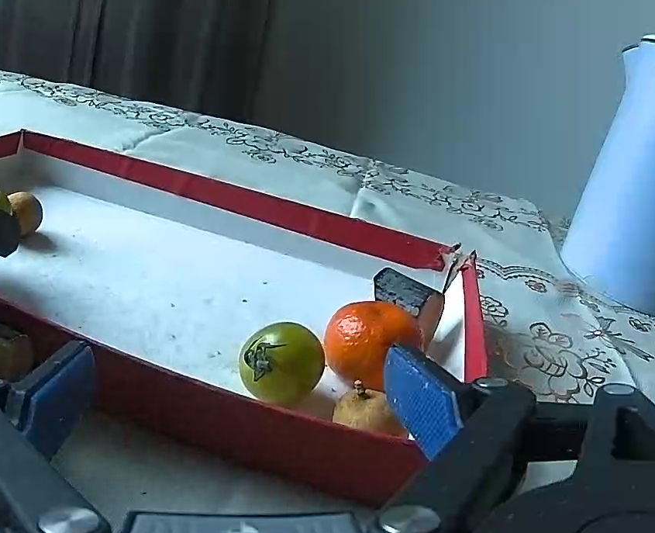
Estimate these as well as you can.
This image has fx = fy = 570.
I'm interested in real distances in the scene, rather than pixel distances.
The straight-line distance between the point at (619, 226) and the point at (642, 164) is 6 centimetres.
Relative to the camera, the point at (12, 287) sits at a depth of 25 centimetres.
Seen from the camera, the point at (619, 226) lies further off than the point at (474, 353) by about 20 centimetres.
From the lens, the point at (323, 234) is about 36 centimetres away.
